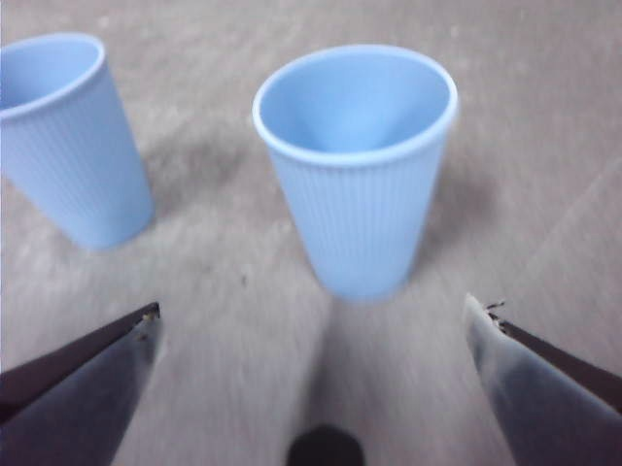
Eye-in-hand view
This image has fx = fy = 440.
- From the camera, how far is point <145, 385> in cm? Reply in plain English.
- Depth: 11.9 centimeters.
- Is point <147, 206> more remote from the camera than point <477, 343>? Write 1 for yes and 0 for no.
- 1
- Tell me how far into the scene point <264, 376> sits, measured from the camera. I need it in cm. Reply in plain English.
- Maybe 21.5 centimeters.
